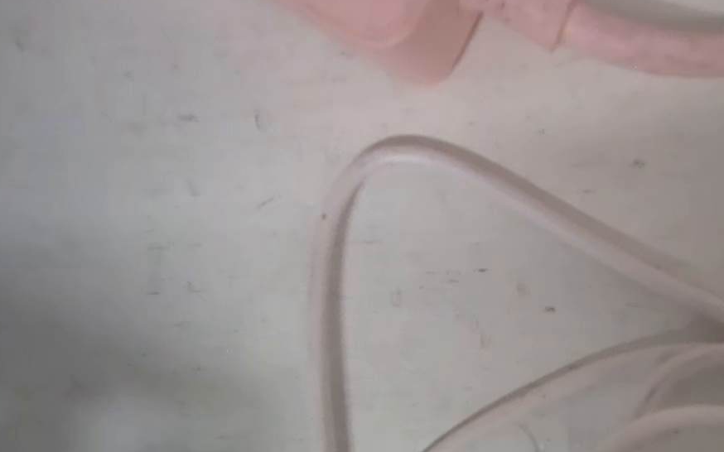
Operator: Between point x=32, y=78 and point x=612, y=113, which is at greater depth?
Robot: Point x=32, y=78, by depth.
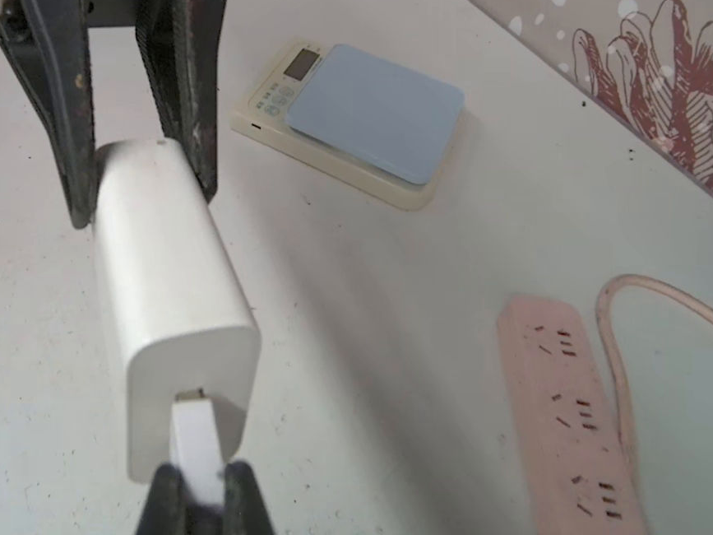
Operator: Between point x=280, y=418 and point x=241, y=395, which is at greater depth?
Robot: Point x=280, y=418, by depth.
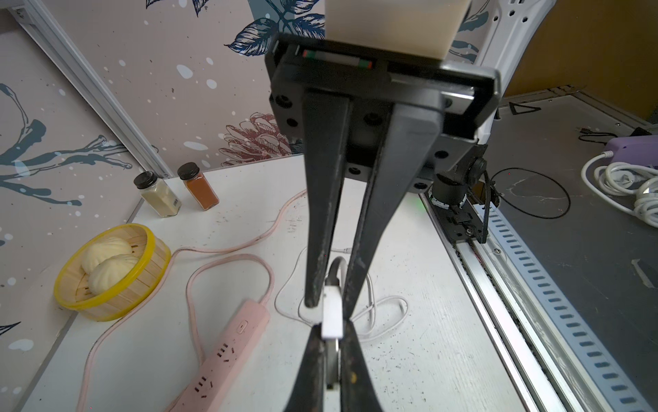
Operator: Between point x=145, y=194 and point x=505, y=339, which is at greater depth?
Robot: Point x=145, y=194, by depth.
